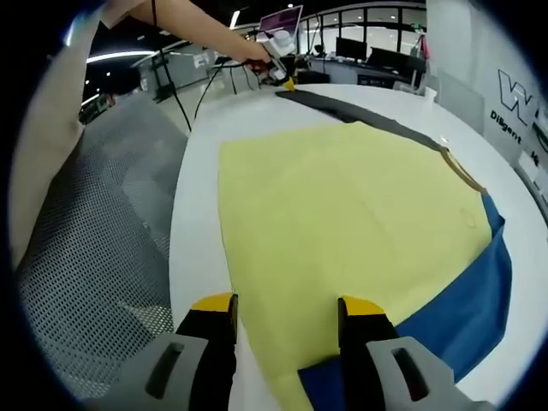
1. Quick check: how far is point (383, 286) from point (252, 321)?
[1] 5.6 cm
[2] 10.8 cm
2
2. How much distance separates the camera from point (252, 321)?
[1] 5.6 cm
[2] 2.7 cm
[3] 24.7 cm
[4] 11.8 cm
4
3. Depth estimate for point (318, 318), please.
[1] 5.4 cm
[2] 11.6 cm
2
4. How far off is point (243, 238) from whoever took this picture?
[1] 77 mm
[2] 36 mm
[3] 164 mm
3
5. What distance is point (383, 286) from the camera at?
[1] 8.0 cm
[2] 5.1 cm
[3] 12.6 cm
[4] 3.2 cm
3
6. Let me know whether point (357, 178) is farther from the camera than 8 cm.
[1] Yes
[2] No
1
